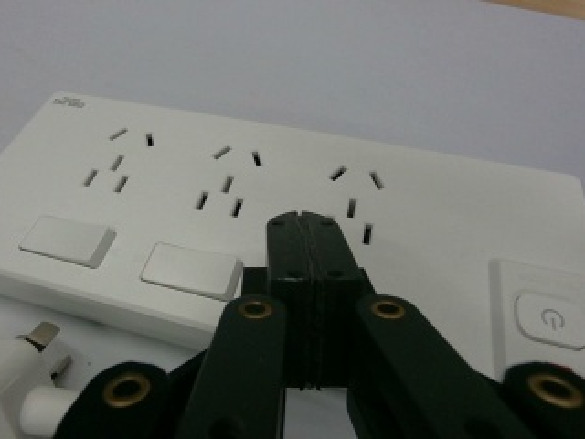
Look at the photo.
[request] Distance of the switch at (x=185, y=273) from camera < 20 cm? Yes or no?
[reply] Yes.
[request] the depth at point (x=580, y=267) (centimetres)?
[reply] The range from the camera to point (x=580, y=267) is 12.5 cm.
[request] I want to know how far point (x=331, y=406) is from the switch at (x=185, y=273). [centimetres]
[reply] As the crow flies, point (x=331, y=406) to the switch at (x=185, y=273) is 5.9 cm.
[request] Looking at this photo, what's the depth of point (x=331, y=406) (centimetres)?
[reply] The distance between the lens and point (x=331, y=406) is 12.0 cm.
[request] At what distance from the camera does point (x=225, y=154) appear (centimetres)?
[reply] The camera depth at point (x=225, y=154) is 14.8 cm.
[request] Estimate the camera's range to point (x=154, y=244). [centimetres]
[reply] The distance from the camera to point (x=154, y=244) is 12.5 cm.
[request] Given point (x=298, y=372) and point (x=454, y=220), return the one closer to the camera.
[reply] Comparing point (x=298, y=372) and point (x=454, y=220), the smaller distance from the camera belongs to point (x=298, y=372).
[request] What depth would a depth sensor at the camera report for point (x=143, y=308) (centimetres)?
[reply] The camera sees point (x=143, y=308) at a depth of 11.2 cm.
